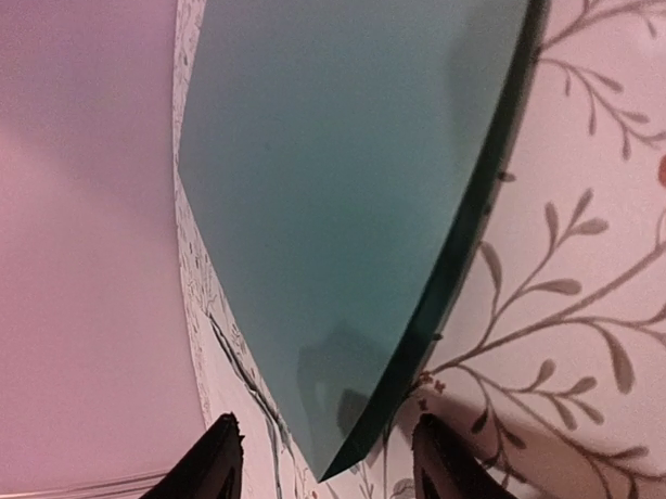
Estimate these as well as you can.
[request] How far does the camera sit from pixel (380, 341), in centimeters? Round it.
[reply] 10cm or so.
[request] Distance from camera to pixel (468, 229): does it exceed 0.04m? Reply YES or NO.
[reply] YES
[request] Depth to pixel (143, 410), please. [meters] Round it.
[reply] Estimated at 0.60m.
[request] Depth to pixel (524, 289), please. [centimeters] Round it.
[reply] Pixel (524, 289) sits about 7cm away.
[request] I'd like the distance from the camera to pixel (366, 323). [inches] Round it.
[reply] 4in.
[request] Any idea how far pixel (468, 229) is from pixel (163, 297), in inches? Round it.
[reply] Looks like 23in.
